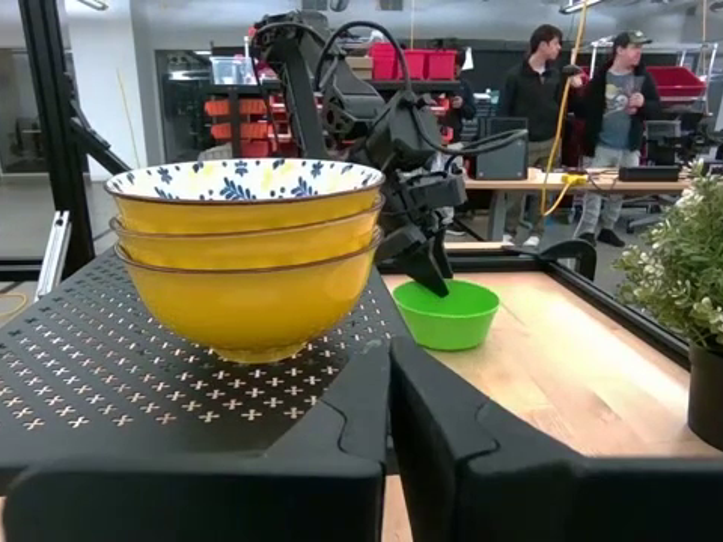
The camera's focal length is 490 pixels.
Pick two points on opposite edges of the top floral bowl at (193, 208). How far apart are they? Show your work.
True size: about 9.9 cm
Opposite edges: (117, 199), (377, 191)
Size in pixels = sqrt((377 - 117)^2 + (199 - 191)^2) = 260 px
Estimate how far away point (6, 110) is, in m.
4.30
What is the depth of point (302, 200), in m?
0.17
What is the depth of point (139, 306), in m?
0.30
